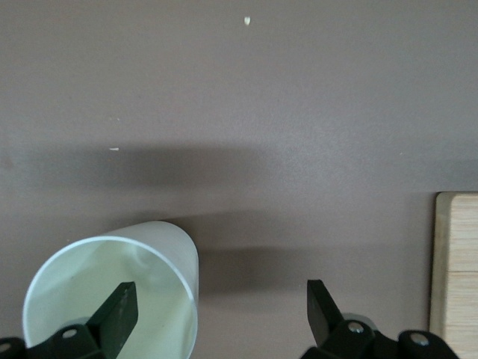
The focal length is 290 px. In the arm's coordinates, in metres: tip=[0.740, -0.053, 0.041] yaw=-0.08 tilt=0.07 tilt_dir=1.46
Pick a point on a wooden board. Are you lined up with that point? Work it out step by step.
Wooden board: pixel (453, 314)
Spot straight below the gripper: (224, 262)
Error right in the image ~ 0.155 m
Error up in the image ~ -0.035 m
Image right, in the arm's axes = (cos(yaw), sin(yaw)) = (cos(-0.08), sin(-0.08)) = (0.997, -0.080)
Image up, in the arm's axes = (-sin(yaw), cos(yaw)) = (0.080, 0.997)
Move = error right * image right + error up * image up = 0.155 * (0.997, -0.080) + (-0.035) * (0.080, 0.997) = (0.152, -0.047) m
New position = tip + move = (0.740, -0.053) + (0.152, -0.047) = (0.892, -0.100) m
Distance to move = sqrt(0.152**2 + (-0.047)**2) = 0.159 m
Lined up (within 0.02 m)? 0.159 >= 0.02, so no
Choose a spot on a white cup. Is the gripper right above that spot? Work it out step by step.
White cup: pixel (84, 267)
Spot straight below the gripper: (224, 262)
Error right in the image ~ -0.074 m
Error up in the image ~ 0.014 m
Image right, in the arm's axes = (cos(yaw), sin(yaw)) = (cos(-0.08), sin(-0.08)) = (0.997, -0.080)
Image up, in the arm's axes = (-sin(yaw), cos(yaw)) = (0.080, 0.997)
Move = error right * image right + error up * image up = -0.074 * (0.997, -0.080) + 0.014 * (0.080, 0.997) = (-0.073, 0.020) m
New position = tip + move = (0.740, -0.053) + (-0.073, 0.020) = (0.667, -0.033) m
Distance to move = sqrt((-0.073)**2 + 0.020**2) = 0.076 m
Lined up (within 0.02 m)? 0.076 >= 0.02, so no
